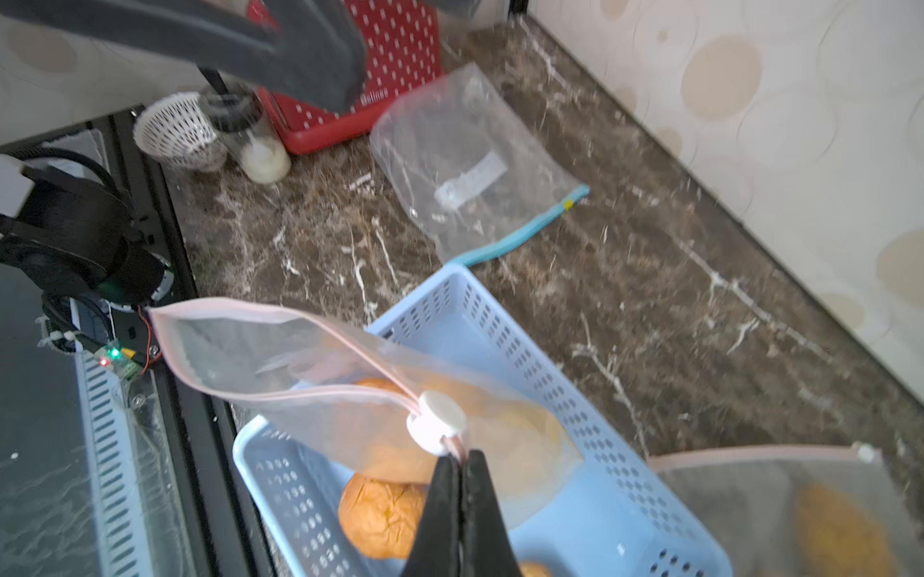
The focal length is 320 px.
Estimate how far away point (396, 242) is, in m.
0.45
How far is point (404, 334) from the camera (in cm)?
36.0
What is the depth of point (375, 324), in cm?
31.2
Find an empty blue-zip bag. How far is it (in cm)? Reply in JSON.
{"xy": [465, 169], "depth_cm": 49.8}
